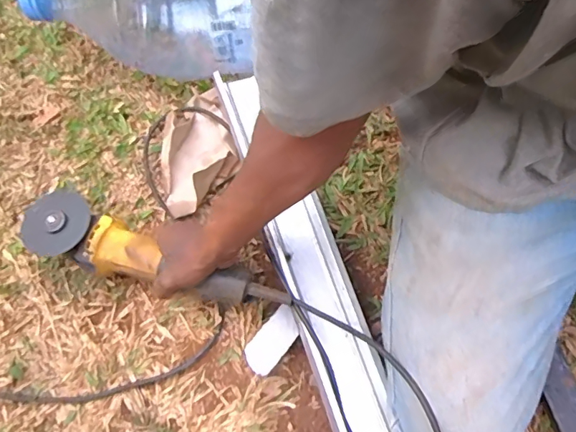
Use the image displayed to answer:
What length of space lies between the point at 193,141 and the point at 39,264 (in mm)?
268

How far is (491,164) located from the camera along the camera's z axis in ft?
1.258

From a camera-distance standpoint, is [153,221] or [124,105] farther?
[124,105]

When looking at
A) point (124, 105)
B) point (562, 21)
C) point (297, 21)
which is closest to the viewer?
point (562, 21)

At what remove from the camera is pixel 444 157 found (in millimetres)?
396

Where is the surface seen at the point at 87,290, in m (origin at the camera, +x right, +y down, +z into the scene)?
(-0.267, 0.100, 0.627)

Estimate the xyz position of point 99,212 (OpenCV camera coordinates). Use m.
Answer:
(-0.273, -0.006, 0.680)

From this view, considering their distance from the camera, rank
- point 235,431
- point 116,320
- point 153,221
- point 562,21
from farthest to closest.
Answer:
point 153,221 > point 116,320 > point 235,431 > point 562,21

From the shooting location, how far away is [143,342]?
23.40 inches

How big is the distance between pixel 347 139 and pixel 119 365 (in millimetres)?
403

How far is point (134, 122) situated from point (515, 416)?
2.107 feet

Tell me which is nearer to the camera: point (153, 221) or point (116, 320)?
point (116, 320)

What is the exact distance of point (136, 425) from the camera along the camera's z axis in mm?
566

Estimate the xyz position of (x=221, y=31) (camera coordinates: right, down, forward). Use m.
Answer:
(-0.087, -0.241, 0.612)

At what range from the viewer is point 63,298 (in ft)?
2.050

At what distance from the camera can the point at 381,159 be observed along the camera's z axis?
2.310 feet

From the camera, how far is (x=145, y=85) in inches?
30.46

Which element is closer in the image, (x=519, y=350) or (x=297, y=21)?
(x=297, y=21)

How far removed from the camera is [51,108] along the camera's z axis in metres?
0.761

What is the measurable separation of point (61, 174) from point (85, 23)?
231mm

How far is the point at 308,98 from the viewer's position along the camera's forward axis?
0.961 ft

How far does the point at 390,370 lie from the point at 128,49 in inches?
25.73

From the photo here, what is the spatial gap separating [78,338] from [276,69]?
48.2 centimetres
